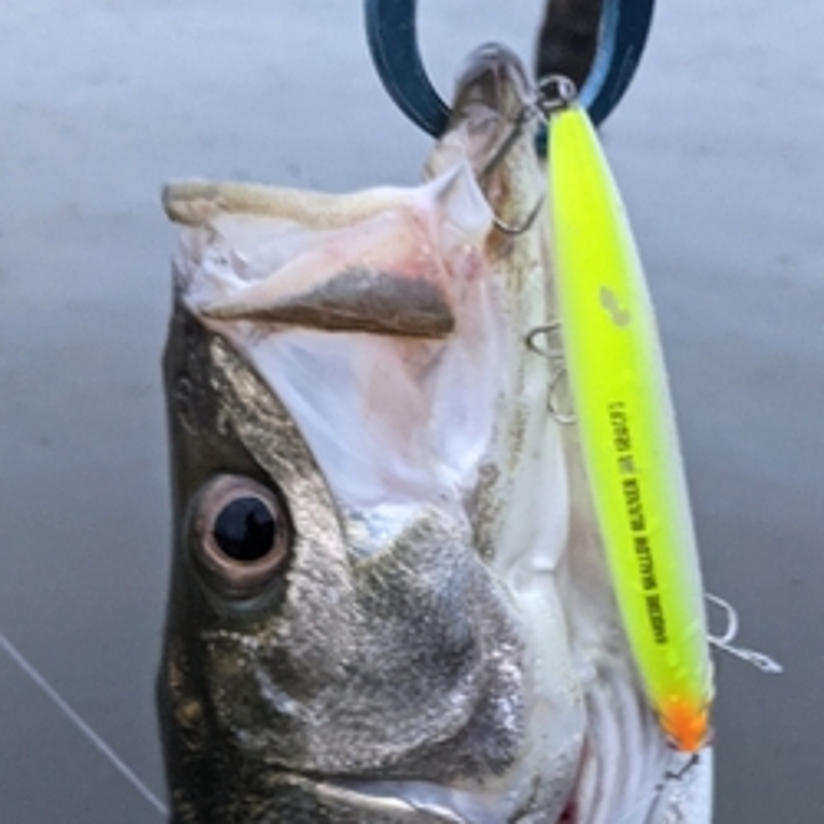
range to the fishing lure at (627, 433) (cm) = 37
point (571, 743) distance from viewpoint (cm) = 40
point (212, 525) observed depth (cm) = 39
